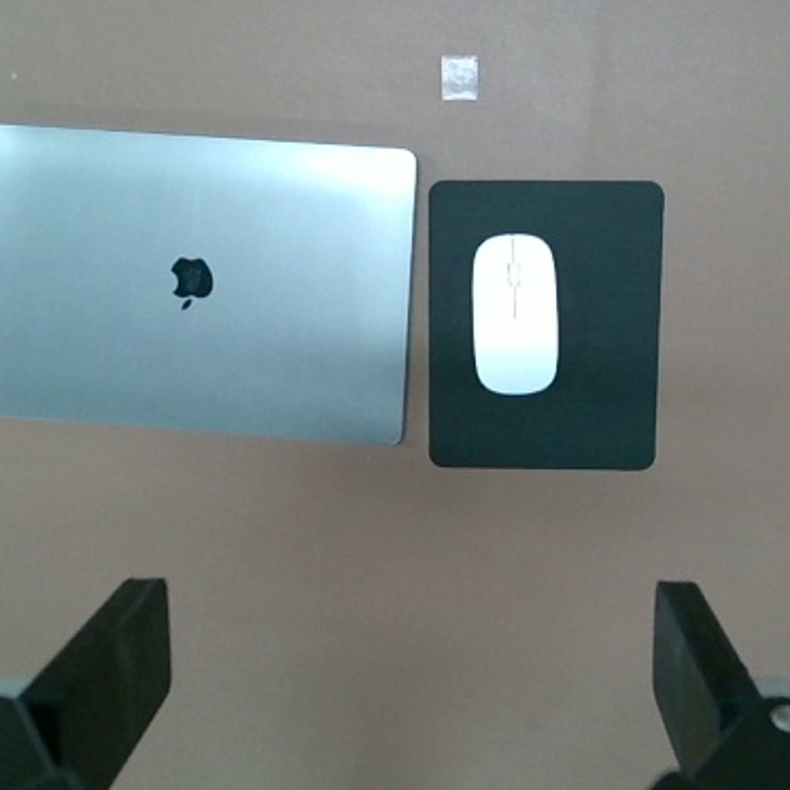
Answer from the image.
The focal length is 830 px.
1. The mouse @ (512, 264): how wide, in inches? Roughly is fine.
2 in
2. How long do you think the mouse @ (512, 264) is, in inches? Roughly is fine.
4 in
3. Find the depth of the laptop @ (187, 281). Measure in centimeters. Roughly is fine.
58 cm
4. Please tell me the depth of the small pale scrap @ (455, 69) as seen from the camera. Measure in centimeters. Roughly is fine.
56 cm
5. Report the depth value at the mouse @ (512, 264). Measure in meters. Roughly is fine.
0.58 m
